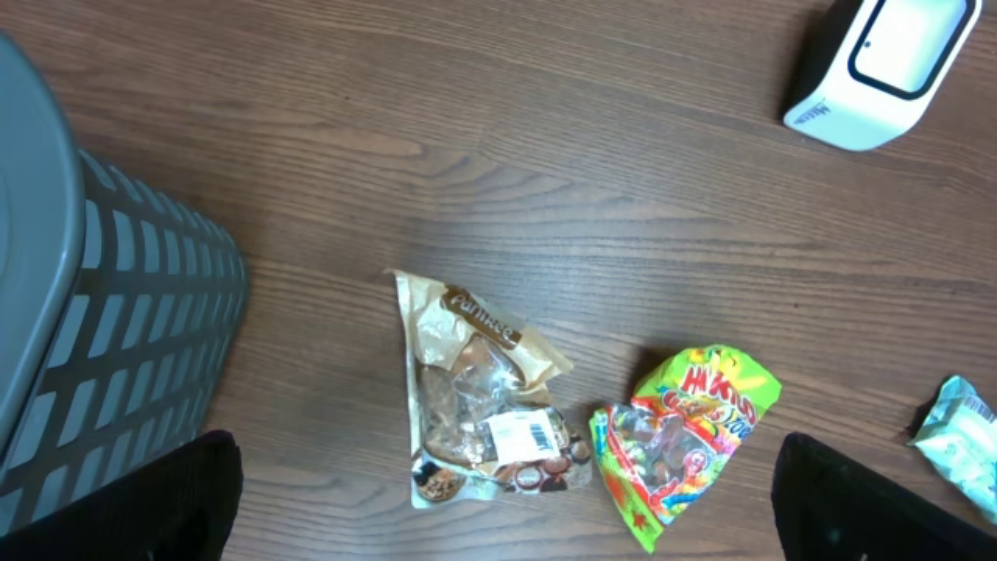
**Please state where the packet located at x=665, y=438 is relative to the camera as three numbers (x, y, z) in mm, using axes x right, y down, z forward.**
131, 124, 401

